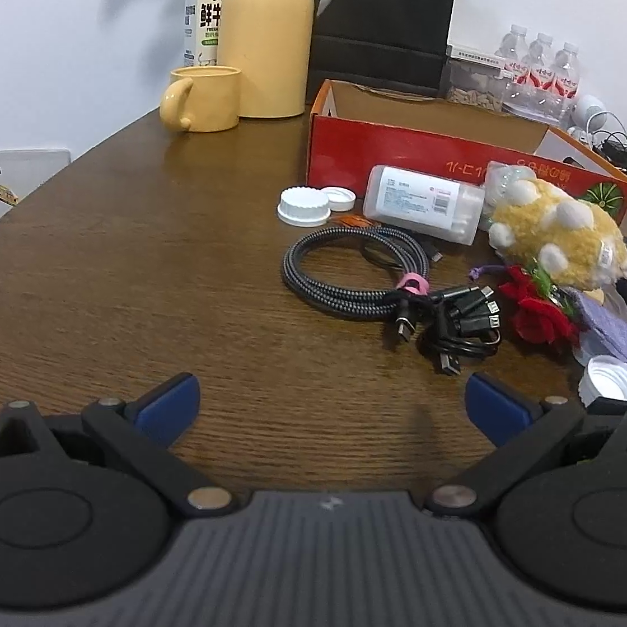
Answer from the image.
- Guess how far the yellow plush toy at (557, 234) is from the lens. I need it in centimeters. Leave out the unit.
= 21.5
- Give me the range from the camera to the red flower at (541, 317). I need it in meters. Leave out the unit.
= 0.206
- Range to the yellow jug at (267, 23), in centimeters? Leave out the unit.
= 49.2
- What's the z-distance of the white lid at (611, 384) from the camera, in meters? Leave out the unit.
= 0.180
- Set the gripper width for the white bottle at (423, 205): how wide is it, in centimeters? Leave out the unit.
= 4.1
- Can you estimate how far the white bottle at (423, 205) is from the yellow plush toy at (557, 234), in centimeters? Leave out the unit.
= 9.8
